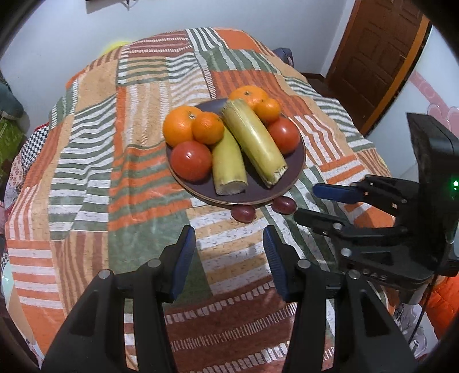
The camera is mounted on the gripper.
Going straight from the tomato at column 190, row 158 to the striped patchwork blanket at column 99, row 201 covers 13.7 centimetres.
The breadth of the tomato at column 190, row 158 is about 4.5 centimetres.
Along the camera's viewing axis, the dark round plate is 20.0 centimetres out.
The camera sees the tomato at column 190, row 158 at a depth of 18.0 centimetres.
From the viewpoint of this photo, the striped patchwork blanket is 18.4 centimetres away.
